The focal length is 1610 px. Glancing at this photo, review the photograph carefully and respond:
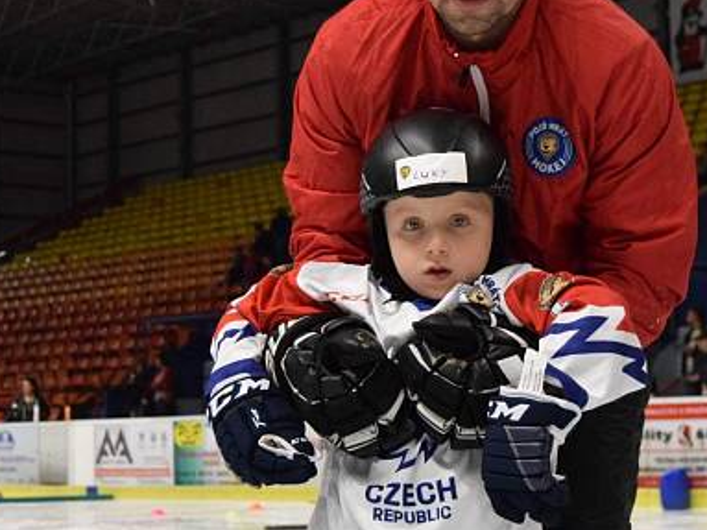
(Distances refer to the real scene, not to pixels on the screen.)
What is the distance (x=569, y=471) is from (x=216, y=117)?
35.9 metres

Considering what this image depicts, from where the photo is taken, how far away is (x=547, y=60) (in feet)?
9.14

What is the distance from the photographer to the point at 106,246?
119 ft

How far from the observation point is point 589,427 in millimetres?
2706

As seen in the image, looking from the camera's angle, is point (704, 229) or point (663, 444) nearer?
point (663, 444)

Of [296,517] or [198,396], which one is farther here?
[198,396]

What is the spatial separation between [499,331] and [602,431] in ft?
1.07

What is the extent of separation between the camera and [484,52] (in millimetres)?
2780

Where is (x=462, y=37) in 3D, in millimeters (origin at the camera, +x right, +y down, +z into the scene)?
(187, -391, 2772)

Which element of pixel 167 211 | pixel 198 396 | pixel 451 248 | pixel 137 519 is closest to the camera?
pixel 451 248

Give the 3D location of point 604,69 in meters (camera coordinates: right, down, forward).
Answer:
(0.43, -0.33, 2.76)

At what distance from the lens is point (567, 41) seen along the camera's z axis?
2.78m

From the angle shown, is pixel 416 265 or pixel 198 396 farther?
pixel 198 396

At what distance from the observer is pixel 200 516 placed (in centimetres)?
1607

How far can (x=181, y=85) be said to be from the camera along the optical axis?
38.9 m

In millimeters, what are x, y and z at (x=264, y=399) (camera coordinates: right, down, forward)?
(-140, 212, 2530)

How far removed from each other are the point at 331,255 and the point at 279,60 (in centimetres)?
3407

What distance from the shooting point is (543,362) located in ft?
7.94

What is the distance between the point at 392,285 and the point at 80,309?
30.2 meters

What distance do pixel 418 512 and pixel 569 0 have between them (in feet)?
3.12

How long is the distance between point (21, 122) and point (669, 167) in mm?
39386

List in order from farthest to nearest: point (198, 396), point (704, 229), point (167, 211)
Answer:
point (167, 211), point (198, 396), point (704, 229)

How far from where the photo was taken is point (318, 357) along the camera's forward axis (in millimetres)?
2485
